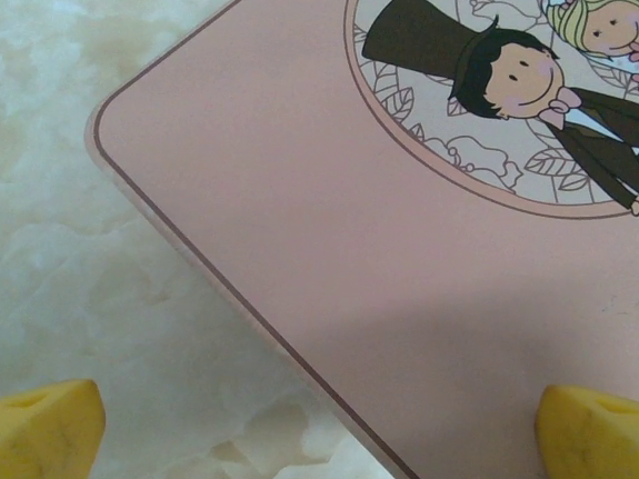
I'd like to know which is nearer the camera: the spot at pixel column 257, row 475 or the spot at pixel column 441, row 185.
spot at pixel column 441, row 185
What's the distance to the spot at pixel column 422, row 52 from the camera position in inches? Digits only.
5.3
Please identify which of the spot at pixel column 40, row 15 and the spot at pixel column 612, row 30 is nearest the camera.
spot at pixel column 612, row 30
What is the Euclidean distance between the spot at pixel column 257, row 475 and the spot at pixel column 612, row 30 in inches? Digits only.
7.7
How far away from the viewer does the spot at pixel column 503, row 256 sit in inches? Digits only.
4.2
Is the spot at pixel column 405, row 73 at less than 2.2 inches from the camera? (yes/no)
No
how far away is the spot at pixel column 405, row 73 from the spot at pixel column 40, row 15
Report lengths in inches. Digits only.
9.0
Q: distance between the spot at pixel column 422, row 52 and the spot at pixel column 503, row 256 in inches? Digits only.
2.7
